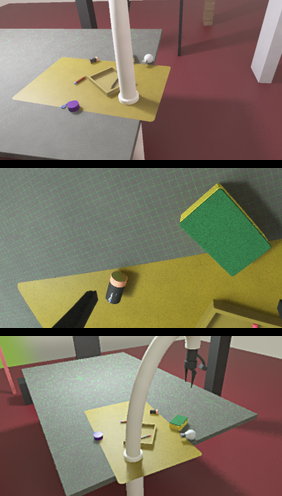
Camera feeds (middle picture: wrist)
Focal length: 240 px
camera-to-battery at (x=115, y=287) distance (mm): 367
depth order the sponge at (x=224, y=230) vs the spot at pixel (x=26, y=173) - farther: spot at pixel (x=26, y=173)
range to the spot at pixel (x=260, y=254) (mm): 282
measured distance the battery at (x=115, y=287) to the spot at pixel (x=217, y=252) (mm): 165
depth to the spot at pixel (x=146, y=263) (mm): 366
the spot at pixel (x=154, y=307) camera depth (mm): 406
